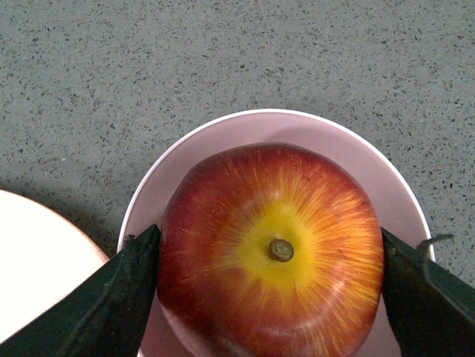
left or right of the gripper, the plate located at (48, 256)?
From what I can see, left.
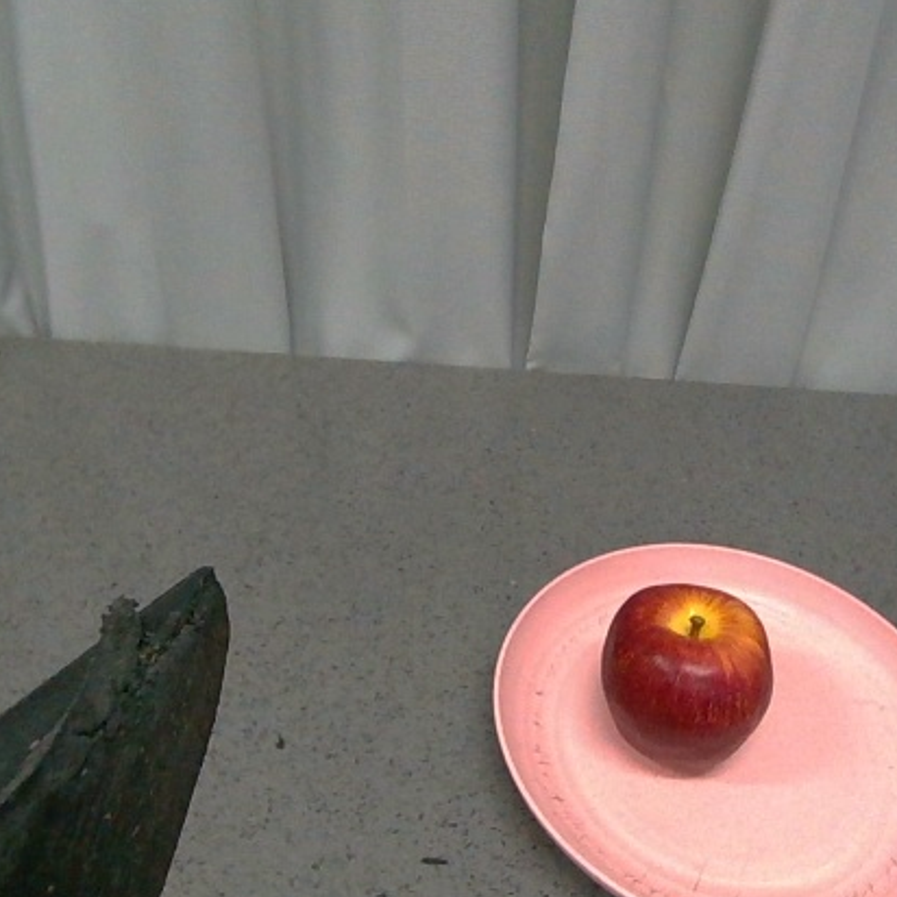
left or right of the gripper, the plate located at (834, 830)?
From what I can see, right.
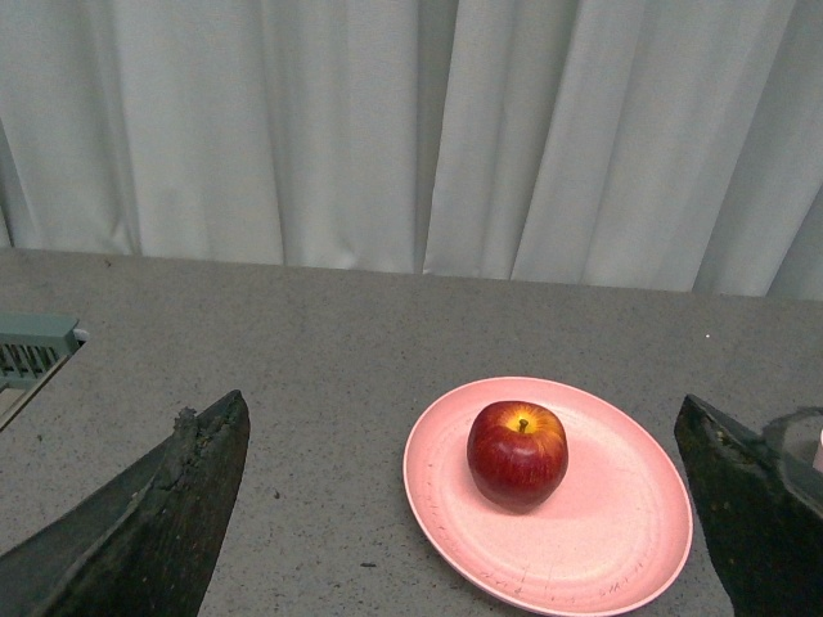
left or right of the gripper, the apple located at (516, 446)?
From what I can see, right.
